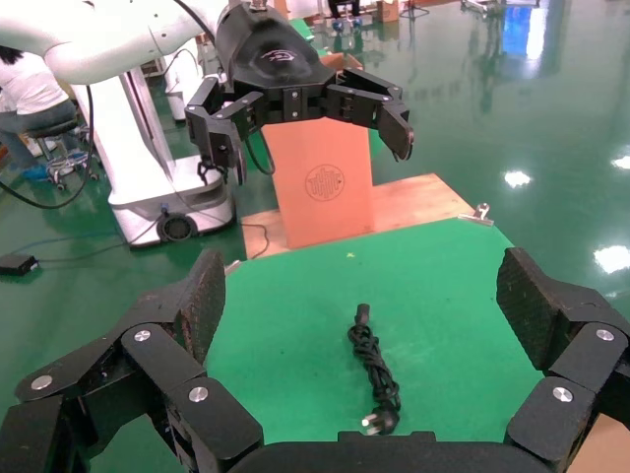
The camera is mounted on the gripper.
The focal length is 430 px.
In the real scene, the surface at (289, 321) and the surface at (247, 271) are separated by 16.2 cm, point to point.
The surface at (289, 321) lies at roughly 70.2 cm from the camera.
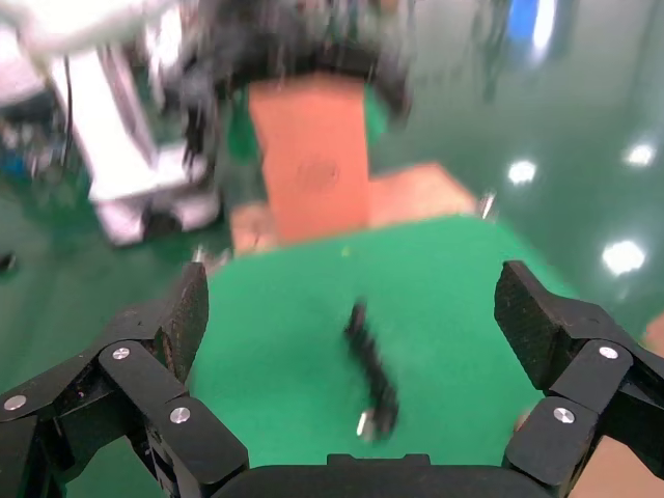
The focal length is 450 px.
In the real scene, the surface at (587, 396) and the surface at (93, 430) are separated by 9.9 cm, point to point.
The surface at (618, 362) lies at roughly 9.5 cm from the camera.
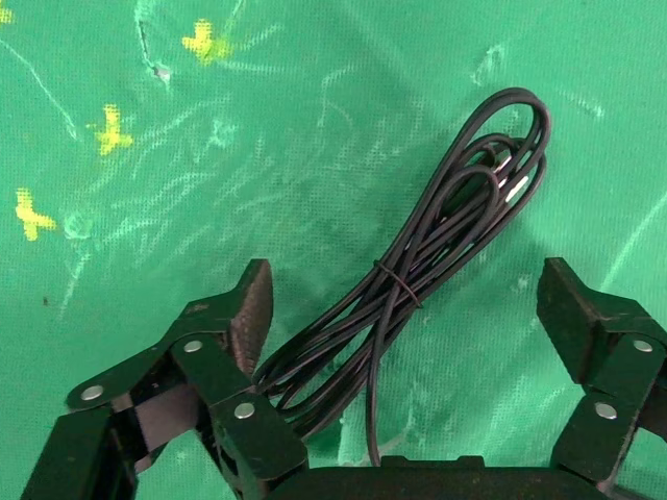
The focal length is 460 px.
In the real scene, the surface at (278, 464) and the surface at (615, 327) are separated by 8.5 cm, point to point.
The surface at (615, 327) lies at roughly 10.4 cm from the camera.
